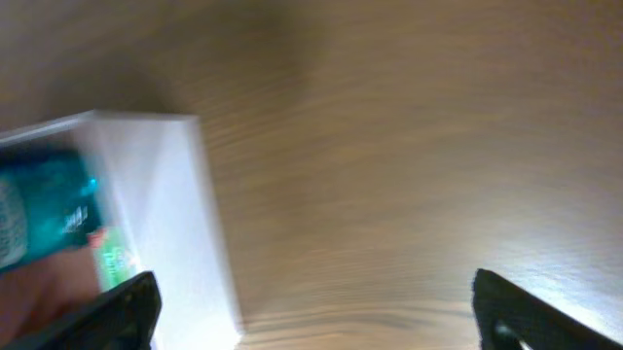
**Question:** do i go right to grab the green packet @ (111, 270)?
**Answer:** No

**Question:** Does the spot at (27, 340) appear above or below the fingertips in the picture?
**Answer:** Below

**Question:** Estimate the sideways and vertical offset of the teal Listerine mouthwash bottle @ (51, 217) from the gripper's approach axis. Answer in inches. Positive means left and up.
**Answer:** [7.8, -2.3]

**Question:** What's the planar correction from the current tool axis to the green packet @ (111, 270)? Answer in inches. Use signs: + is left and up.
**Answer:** [6.6, -4.5]

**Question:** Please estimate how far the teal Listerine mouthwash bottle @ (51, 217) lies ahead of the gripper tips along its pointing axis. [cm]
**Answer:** 13.1

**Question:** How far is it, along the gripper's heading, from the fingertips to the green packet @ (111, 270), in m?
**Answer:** 0.135

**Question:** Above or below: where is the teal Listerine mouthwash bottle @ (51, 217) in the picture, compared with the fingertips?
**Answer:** Above

